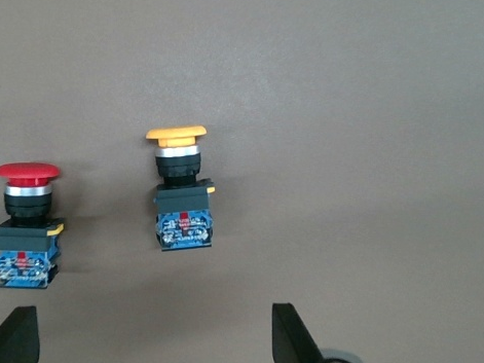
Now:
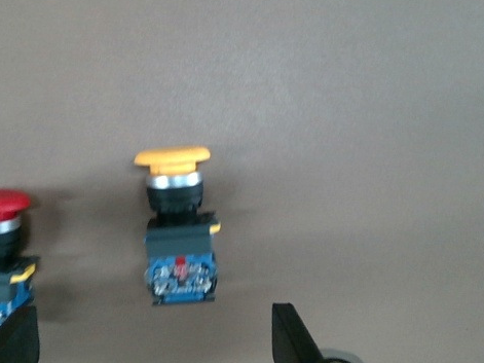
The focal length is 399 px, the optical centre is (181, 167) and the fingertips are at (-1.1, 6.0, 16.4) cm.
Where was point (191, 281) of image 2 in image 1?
[192, 231]
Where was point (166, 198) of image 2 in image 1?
[172, 165]
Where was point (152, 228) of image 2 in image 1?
[161, 190]
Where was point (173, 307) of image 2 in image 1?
[178, 252]
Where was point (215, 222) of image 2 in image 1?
[211, 185]
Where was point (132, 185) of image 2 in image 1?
[142, 157]
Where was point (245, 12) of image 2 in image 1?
[232, 17]
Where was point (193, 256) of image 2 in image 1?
[194, 212]
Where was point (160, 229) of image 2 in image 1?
[167, 191]
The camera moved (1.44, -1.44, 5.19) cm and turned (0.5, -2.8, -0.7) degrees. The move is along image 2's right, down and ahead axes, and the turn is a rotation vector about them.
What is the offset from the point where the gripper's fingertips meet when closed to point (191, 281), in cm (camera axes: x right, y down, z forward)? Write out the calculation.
Same point in image 1: (192, 231)
Lens distortion: small
Corrected for the turn = (192, 231) rotated by (-0.5, 2.8, 0.7) degrees = (211, 235)
Shift in y = 235 - 281 = -46 px
Pixels from centre = 235 - 167 = 68 px
Depth = (focal length * move down - pixels from centre * move ahead) / shift = (399 * (-1.44) - 68 * 5.19) / (-46) = (-574.56 - 352.92) / (-46) = -927.48 / (-46) = 20.2 cm
Right of the camera = (x - centre x) * depth / focal length = (191 - 181) * 20.2 / 399 = 0.5 cm
Down from the camera = (y - centre y) * depth / focal length = (281 - 167) * 20.2 / 399 = 5.8 cm
Offset = (right, down, depth) - fingertips = (0.5, 5.8, 20.2) - (-1.1, 6.0, 16.4) = (1.6, -0.2, 3.8) cm
Would the fingertips close on that exact spot? no
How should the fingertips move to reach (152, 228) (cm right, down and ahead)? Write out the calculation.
Same point in image 1: (161, 190)
Lens distortion: small
Corrected for the turn = (161, 190) rotated by (-0.5, 2.8, 0.7) degrees = (180, 193)
Shift in y = 193 - 228 = -35 px
Pixels from centre = 193 - 167 = 26 px
Depth = (focal length * move down - pixels from centre * move ahead) / shift = (399 * (-1.44) - 26 * 5.19) / (-35) = (-574.56 - 134.94) / (-35) = -709.5 / (-35) = 20.3 cm
Right of the camera = (x - centre x) * depth / focal length = (152 - 181) * 20.3 / 399 = -1.5 cm
Down from the camera = (y - centre y) * depth / focal length = (228 - 167) * 20.3 / 399 = 3.1 cm
Offset = (right, down, depth) - fingertips = (-1.5, 3.1, 20.3) - (-1.1, 6.0, 16.4) = (-0.4, -2.9, 3.9) cm
Would the fingertips close on that exact spot? no
